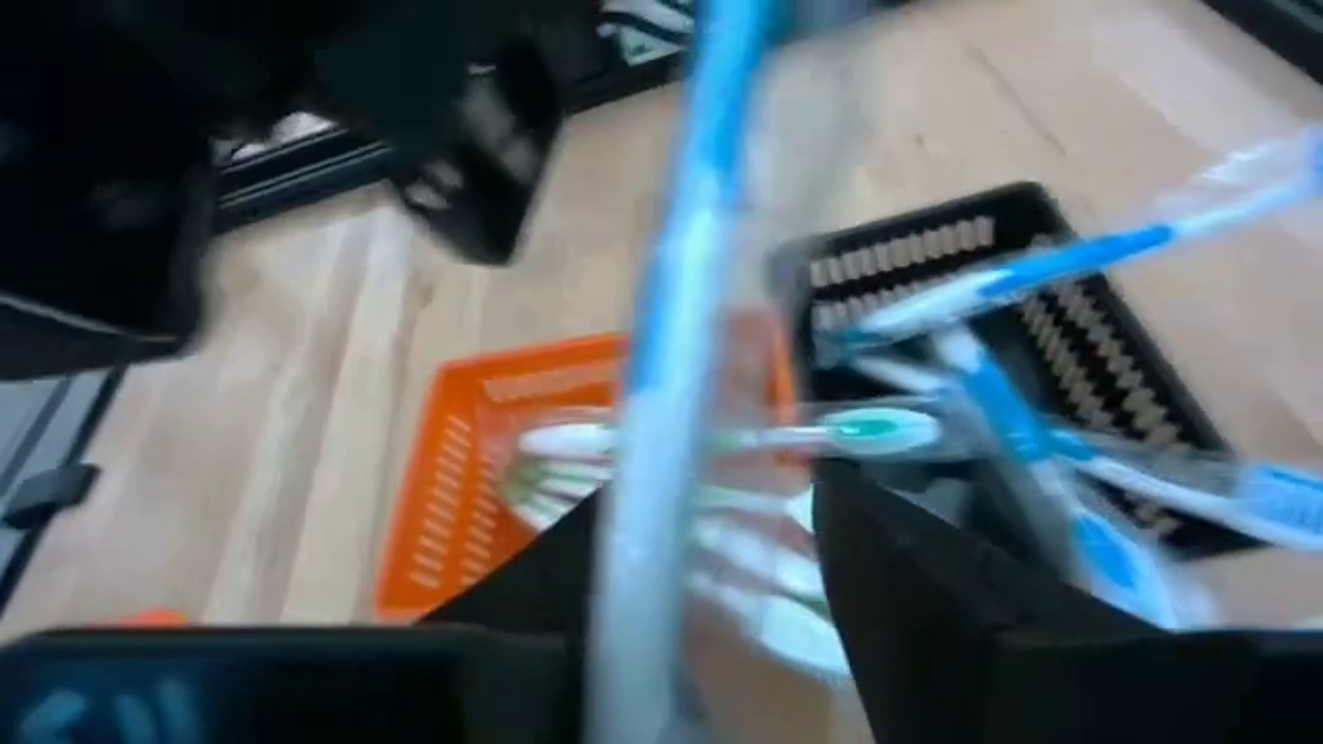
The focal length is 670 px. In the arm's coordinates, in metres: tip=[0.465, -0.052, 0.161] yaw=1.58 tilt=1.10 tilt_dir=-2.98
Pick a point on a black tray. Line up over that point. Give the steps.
Black tray: at (1075, 352)
Where the gripper would land: (729, 487)
Error right in the image ~ 0.110 m
Error up in the image ~ 0.109 m
Image right, in the arm's axes = (cos(yaw), sin(yaw)) = (cos(1.58), sin(1.58)) = (-0.009, 1.000)
Image up, in the arm's axes = (-sin(yaw), cos(yaw)) = (-1.000, -0.009)
Move = error right * image right + error up * image up = 0.110 * (-0.009, 1.000) + 0.109 * (-1.000, -0.009) = (-0.110, 0.109) m
New position = tip + move = (0.465, -0.052) + (-0.110, 0.109) = (0.355, 0.057) m
Distance to move = sqrt((-0.110)**2 + 0.109**2) = 0.155 m
Lined up already (within 0.02 m)? 0.155 >= 0.02, so no
